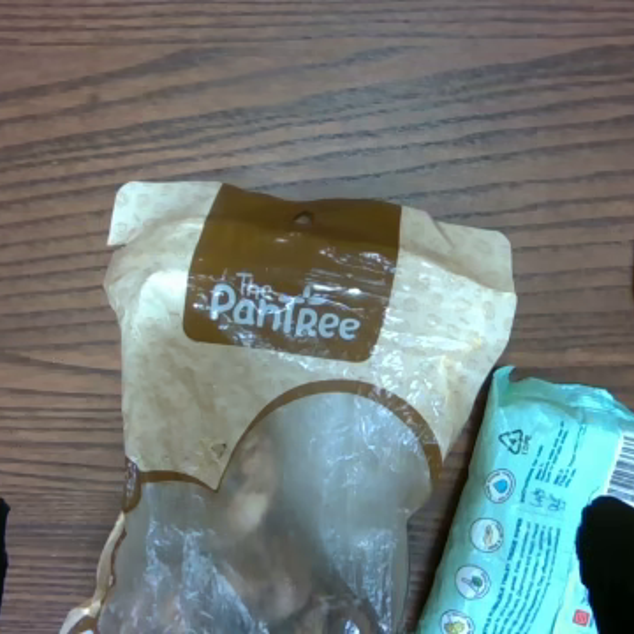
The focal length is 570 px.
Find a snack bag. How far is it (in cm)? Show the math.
Location: (317, 314)
Edge pixels: (121, 404), (448, 444)
Apparent size = √((448 - 121)² + (444 - 404)²) = 329 px
True size ≈ 11.8 cm
Distance = focal length × true size / apparent size = 570 × 11.8 / 329 = 20.4 cm
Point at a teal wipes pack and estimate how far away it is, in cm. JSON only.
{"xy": [567, 449], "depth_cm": 21.2}
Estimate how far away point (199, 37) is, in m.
0.220
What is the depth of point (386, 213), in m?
0.207
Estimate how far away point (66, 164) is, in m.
0.225
